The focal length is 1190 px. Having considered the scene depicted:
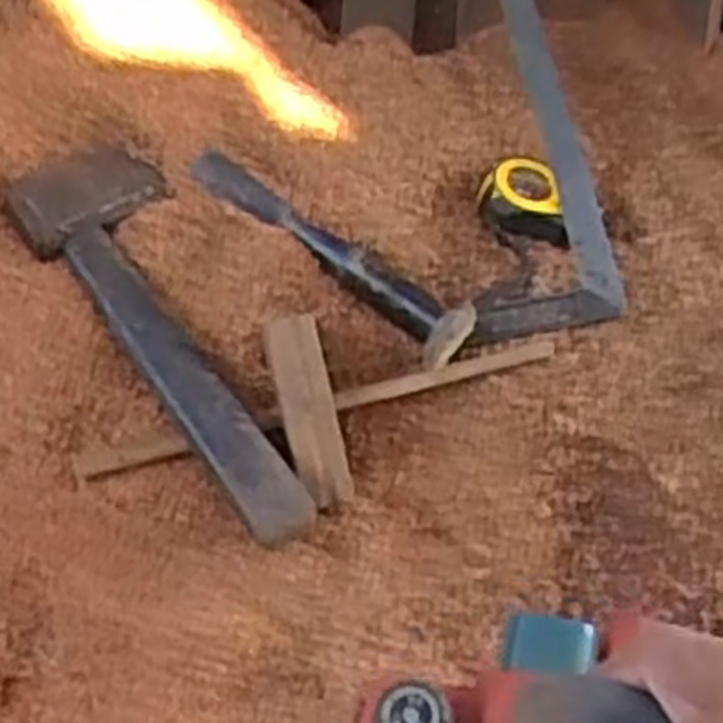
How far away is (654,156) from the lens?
1.004 meters

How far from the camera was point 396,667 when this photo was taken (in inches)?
31.70

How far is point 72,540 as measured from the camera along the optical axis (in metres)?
0.799

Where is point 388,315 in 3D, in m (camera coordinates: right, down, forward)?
(0.020, -0.034, 0.866)

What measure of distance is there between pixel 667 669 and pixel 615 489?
0.961ft

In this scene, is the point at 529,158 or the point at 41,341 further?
the point at 529,158

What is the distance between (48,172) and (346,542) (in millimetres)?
339

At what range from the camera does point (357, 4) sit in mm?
1138

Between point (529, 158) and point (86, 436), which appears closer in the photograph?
point (86, 436)

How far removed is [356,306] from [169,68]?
25.6 cm

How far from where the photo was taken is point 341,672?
2.614ft

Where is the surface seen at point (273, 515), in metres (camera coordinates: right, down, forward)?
(-0.056, 0.096, 0.760)

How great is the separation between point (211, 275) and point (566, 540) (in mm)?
313

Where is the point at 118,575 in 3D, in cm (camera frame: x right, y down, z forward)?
(-16.1, 14.0, 79.8)

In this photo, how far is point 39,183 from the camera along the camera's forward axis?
0.850 meters

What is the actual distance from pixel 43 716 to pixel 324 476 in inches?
9.40

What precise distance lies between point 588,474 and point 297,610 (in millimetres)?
227

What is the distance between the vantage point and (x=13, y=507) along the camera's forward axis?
0.804 metres

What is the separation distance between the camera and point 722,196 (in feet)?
3.222

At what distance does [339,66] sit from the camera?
0.984m
